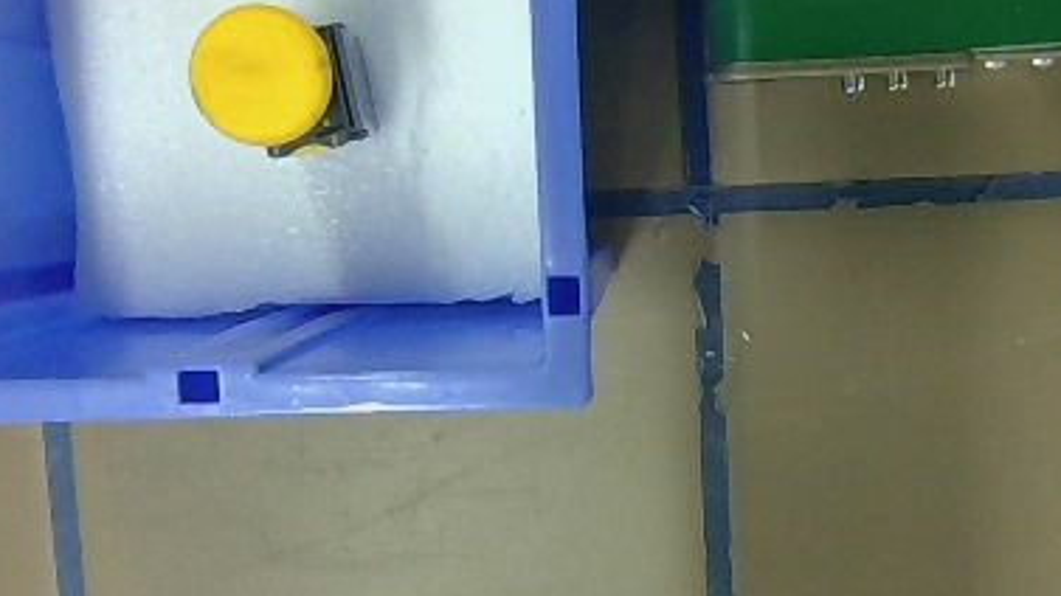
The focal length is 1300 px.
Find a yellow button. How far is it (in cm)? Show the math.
Position in the image: (257, 68)
Edges: (189, 74), (330, 74)
Apparent span = 330 - 189 = 141 px
True span ~ 3.9 cm
Depth = focal length * true span / apparent span = 1300 * 3.9 / 141 = 36.0 cm
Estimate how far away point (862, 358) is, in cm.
48.2
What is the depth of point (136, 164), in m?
0.446
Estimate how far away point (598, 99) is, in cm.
47.0
